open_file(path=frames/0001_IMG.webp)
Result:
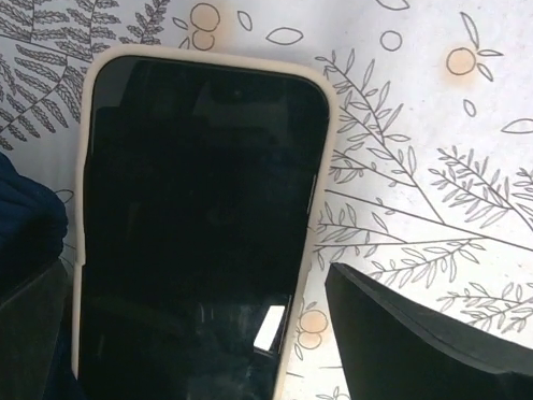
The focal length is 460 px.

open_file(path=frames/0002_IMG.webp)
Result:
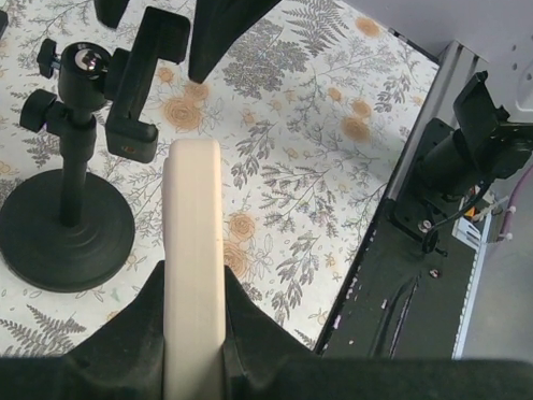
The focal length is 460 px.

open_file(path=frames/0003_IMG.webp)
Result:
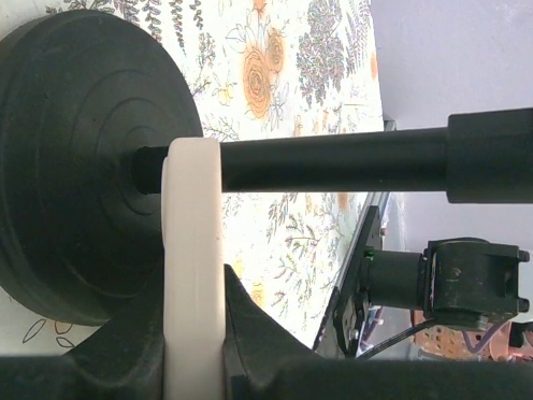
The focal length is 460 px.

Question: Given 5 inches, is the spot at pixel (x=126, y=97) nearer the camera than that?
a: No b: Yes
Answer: a

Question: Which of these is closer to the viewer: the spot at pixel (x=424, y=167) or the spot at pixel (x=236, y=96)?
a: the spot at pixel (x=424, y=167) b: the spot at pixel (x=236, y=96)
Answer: a

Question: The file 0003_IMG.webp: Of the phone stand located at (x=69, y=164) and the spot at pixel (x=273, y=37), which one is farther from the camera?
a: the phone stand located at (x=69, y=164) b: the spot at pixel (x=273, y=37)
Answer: b

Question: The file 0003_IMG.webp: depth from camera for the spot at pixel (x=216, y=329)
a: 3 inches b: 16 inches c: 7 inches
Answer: a

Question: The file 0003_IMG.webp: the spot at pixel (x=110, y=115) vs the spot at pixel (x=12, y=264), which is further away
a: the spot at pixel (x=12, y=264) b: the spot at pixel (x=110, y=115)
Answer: b

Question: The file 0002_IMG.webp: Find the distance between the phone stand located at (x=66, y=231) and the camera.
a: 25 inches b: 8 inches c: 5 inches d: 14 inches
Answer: d

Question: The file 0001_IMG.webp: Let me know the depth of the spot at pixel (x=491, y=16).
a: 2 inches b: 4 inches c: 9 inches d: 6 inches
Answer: d

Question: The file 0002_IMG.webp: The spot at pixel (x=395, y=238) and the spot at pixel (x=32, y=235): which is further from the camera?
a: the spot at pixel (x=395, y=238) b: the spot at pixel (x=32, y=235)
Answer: a

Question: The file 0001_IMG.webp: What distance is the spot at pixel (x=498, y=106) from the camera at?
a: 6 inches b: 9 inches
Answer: a

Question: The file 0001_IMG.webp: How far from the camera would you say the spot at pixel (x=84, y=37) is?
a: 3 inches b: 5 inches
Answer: b

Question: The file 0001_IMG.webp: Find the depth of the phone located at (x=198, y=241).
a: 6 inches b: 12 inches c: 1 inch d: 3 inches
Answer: a

